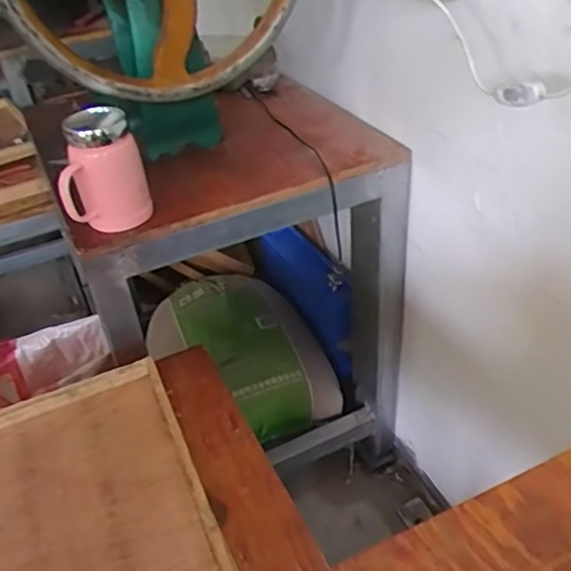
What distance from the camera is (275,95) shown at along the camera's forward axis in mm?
1112

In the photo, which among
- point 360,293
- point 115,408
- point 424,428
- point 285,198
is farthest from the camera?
point 424,428

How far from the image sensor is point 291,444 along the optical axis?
1209 mm

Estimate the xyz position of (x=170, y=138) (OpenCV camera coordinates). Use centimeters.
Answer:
(-17.3, -22.2, 90.8)

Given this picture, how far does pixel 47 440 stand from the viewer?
713 millimetres

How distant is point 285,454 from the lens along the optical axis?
3.902 feet

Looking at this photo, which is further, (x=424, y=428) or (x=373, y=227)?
(x=424, y=428)

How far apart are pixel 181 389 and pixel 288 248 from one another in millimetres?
636

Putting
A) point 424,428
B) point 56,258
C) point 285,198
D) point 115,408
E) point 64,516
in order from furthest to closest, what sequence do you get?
point 56,258 > point 424,428 > point 285,198 > point 115,408 > point 64,516

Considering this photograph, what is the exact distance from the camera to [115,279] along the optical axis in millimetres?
773

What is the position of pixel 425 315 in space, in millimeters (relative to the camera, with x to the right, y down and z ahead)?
(249, 53, 1074)

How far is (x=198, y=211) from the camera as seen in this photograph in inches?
31.53

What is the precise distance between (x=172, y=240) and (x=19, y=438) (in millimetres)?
303

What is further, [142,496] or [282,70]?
[282,70]

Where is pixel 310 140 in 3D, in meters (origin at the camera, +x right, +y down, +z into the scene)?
(0.041, -0.234, 0.971)

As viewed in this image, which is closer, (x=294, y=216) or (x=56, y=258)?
(x=294, y=216)

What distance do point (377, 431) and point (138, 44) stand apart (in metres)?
0.875

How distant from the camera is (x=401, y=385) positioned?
121.4 cm

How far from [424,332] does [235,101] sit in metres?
0.541

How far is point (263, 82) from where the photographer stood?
1.130 m

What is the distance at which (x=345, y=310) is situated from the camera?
1.146 m

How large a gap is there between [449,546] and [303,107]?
2.623 ft

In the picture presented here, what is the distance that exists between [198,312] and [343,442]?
16.06 inches
